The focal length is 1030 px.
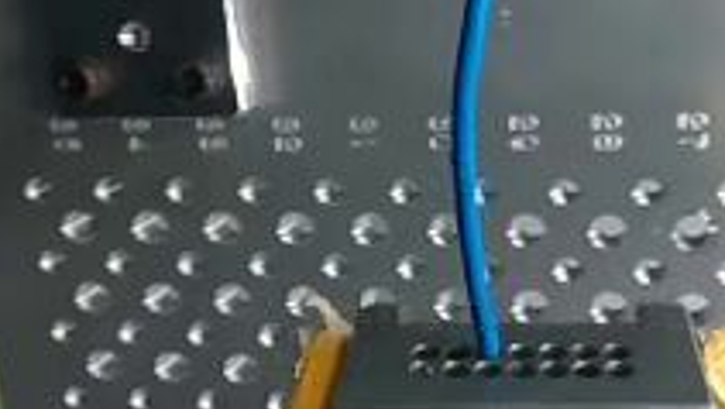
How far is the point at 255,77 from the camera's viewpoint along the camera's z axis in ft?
0.853

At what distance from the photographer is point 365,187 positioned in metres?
0.260

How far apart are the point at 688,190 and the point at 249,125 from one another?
10.9 cm

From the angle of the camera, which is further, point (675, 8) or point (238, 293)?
point (238, 293)

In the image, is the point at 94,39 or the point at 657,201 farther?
the point at 94,39

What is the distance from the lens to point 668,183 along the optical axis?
23.7 centimetres

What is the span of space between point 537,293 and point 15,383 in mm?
153

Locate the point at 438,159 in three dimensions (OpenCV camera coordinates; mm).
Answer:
(18, -11, 252)

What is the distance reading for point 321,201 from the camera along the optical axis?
0.868 ft

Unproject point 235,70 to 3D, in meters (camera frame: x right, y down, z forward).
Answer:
(-0.030, -0.032, 0.256)

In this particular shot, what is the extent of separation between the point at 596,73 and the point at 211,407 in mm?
141

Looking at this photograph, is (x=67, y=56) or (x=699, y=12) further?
(x=67, y=56)

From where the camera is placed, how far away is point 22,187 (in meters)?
0.288

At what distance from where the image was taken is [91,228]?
28.6 cm

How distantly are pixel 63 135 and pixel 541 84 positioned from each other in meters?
0.125

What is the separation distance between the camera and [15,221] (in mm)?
292

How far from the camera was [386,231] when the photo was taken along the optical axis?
262 millimetres

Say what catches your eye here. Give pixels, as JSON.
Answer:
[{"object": "blue cable", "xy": [469, 91]}, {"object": "black connector block", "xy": [527, 383]}]
